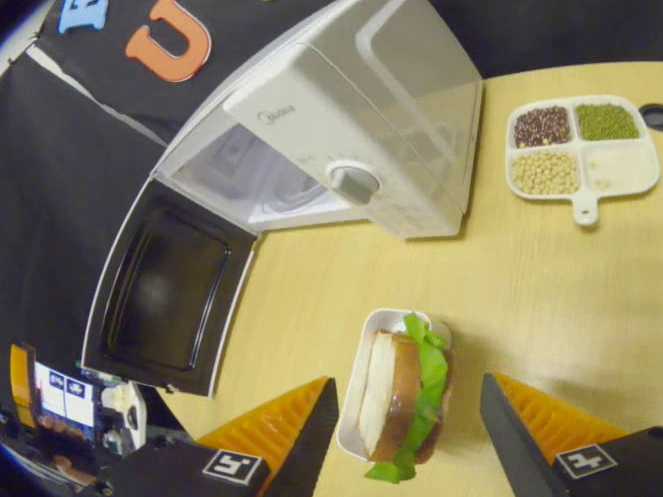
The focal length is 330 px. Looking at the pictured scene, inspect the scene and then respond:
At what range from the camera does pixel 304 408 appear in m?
0.110

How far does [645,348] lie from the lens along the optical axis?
13.8 cm

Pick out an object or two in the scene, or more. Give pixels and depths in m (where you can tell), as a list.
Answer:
- white divided plate (582,154): 0.228 m
- small white tray (364,359)
- sandwich (407,399): 0.145 m

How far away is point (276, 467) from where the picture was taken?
0.230ft

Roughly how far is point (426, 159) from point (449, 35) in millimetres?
263

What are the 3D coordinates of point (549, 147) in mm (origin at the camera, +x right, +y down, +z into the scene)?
(217, -122, 257)

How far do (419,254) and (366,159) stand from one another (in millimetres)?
156

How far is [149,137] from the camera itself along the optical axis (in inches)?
35.80

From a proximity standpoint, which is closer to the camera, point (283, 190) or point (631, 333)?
point (631, 333)

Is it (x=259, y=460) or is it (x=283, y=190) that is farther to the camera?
(x=283, y=190)

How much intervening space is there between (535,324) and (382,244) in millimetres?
208

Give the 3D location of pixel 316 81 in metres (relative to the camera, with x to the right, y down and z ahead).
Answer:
(-0.013, -0.111, 0.167)

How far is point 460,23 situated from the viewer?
36.1cm

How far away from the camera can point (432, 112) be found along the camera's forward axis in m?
0.263

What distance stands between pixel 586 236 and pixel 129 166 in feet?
4.125

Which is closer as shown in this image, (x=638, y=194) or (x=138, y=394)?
(x=638, y=194)

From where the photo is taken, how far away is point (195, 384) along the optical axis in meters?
0.475

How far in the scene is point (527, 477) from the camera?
0.059m
